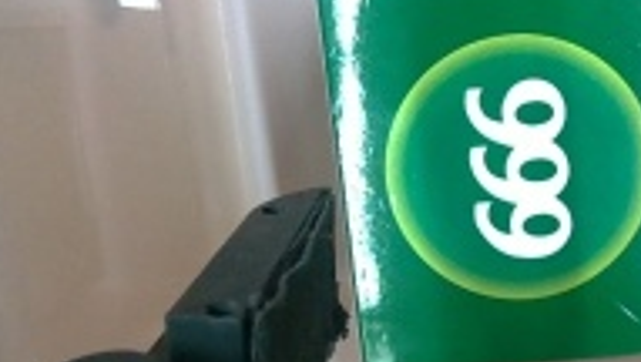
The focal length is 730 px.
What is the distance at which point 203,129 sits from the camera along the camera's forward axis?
0.744ft

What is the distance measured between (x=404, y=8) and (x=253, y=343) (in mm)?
86

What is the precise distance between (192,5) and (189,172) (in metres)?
0.05

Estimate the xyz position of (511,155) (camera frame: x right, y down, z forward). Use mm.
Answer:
(38, -5, 141)

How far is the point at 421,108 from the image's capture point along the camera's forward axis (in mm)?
143

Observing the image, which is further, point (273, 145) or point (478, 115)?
point (273, 145)

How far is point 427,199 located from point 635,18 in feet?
0.18

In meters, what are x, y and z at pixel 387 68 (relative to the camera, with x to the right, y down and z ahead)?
(0.014, -0.022, 0.143)

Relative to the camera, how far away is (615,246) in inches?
5.52

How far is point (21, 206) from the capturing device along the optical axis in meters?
0.13

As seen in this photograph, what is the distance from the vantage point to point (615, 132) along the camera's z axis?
0.14m

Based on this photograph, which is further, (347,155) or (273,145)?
(273,145)

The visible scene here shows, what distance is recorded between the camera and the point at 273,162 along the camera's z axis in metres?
0.23

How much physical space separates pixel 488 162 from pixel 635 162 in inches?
1.16

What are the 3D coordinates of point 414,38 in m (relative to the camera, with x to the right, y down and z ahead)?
(0.018, -0.028, 0.141)

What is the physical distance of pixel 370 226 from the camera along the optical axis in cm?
15.1

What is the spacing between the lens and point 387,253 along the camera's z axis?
0.15 metres

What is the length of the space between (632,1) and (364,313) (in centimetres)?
8.3

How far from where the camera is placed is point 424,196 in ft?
0.48

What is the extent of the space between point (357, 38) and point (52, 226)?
0.06 metres

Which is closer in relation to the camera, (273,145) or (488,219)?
(488,219)
